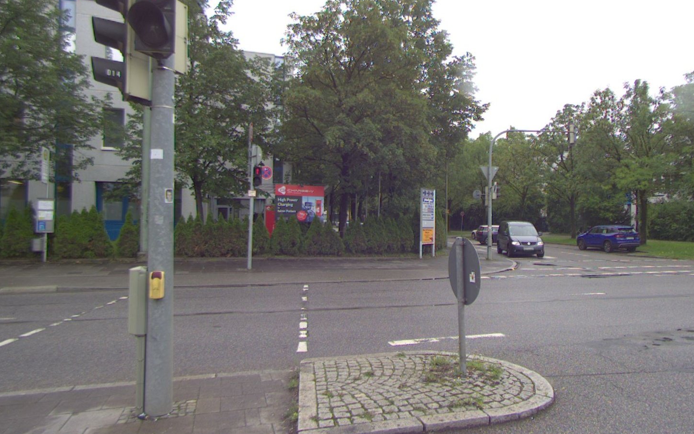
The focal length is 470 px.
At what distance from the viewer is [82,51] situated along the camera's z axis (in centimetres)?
344

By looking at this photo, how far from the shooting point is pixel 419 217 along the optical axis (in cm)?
1966

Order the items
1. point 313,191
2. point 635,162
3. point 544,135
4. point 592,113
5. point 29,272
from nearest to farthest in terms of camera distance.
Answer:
point 29,272, point 313,191, point 635,162, point 592,113, point 544,135

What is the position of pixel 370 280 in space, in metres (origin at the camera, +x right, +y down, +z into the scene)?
(0.65, 1.63, 12.76)

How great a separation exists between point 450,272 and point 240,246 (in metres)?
14.0

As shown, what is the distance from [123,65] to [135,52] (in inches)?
6.1

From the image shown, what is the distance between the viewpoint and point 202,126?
1701 centimetres

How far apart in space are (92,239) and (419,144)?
1199 centimetres

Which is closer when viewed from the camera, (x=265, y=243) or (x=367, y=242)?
(x=367, y=242)

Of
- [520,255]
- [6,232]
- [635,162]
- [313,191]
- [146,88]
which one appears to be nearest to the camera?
[146,88]

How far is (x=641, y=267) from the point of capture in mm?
16187

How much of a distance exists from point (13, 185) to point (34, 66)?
19066 millimetres

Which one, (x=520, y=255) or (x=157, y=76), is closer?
(x=157, y=76)

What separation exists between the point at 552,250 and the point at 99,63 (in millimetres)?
25847

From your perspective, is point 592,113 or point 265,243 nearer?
point 265,243

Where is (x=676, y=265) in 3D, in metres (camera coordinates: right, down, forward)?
(12.11, 1.74, 16.63)

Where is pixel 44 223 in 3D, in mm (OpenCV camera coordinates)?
(-9698, 186, 15953)

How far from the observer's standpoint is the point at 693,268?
51.0ft

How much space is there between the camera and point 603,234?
28988 millimetres

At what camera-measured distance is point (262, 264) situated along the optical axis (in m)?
15.4

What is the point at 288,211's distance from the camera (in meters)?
18.4

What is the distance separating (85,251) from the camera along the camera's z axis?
16405 mm

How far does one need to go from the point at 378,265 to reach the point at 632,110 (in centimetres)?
2704
